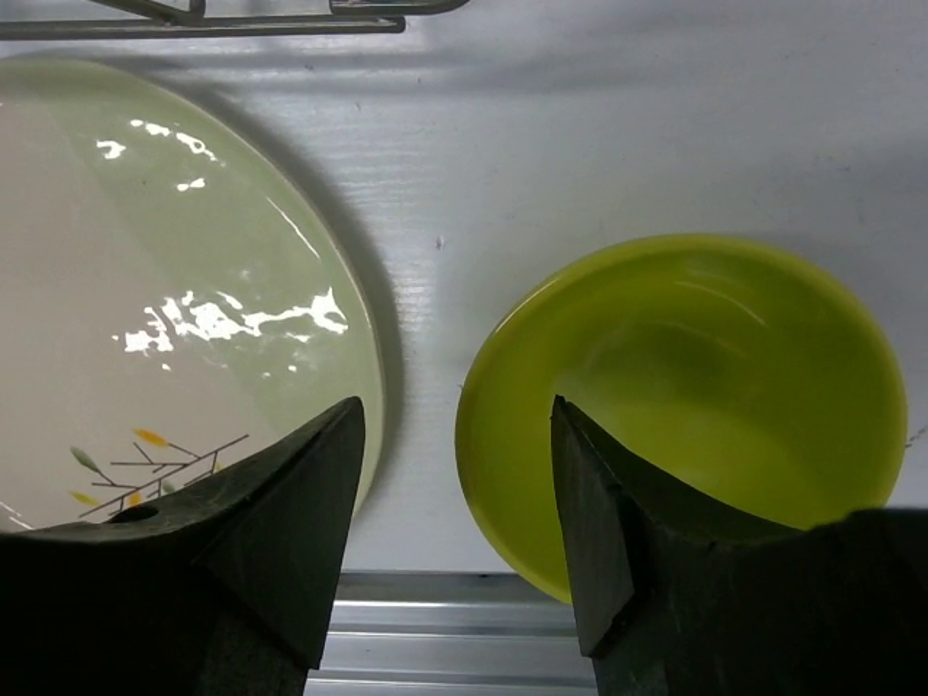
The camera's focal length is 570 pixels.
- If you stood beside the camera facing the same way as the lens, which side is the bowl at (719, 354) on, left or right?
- right
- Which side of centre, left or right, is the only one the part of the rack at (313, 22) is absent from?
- right
